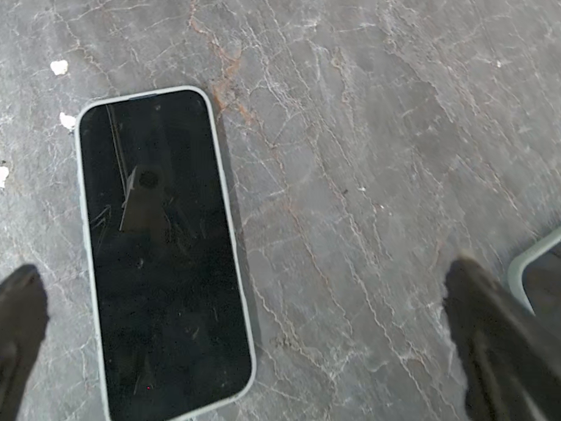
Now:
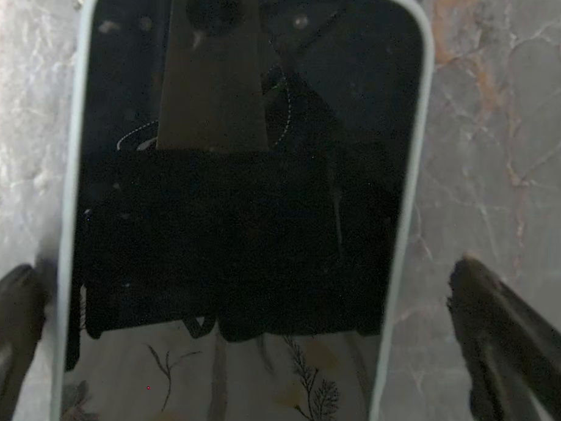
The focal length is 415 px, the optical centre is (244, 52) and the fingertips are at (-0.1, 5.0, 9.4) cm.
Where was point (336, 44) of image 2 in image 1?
[175, 111]
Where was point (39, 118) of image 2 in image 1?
[61, 184]
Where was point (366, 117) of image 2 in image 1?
[195, 134]
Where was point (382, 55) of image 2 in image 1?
[194, 110]
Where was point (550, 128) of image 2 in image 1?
[277, 120]
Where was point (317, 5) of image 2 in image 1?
[162, 100]
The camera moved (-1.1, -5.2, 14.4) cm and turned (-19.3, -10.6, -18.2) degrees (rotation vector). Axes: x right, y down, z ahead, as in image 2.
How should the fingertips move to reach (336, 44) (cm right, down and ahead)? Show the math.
In image 1: (175, 111)
Lens distortion: small, but non-square pixels can throw off triangulation
Depth ~ 9.0 cm
Right of the camera = (x - centre x) * depth / focal length = (336 - 244) * 9.0 / 415 = 2.0 cm
Down from the camera = (y - centre y) * depth / focal length = (44 - 52) * 9.0 / 415 = -0.2 cm
Offset = (right, down, depth) - fingertips = (2.0, -0.2, 9.0) - (-0.1, 5.0, 9.4) = (2.1, -5.2, -0.4) cm
Between the fingers? no
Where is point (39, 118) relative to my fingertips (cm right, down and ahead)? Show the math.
In image 1: (61, 184)
Lens distortion: small, but non-square pixels can throw off triangulation
Depth ~ 9.4 cm
Right of the camera = (x - centre x) * depth / focal length = (39 - 244) * 9.4 / 415 = -4.6 cm
Down from the camera = (y - centre y) * depth / focal length = (118 - 52) * 9.4 / 415 = 1.5 cm
Offset = (right, down, depth) - fingertips = (-4.6, 1.5, 9.4) - (-0.1, 5.0, 9.4) = (-4.5, -3.5, 0.0) cm
Between the fingers? no
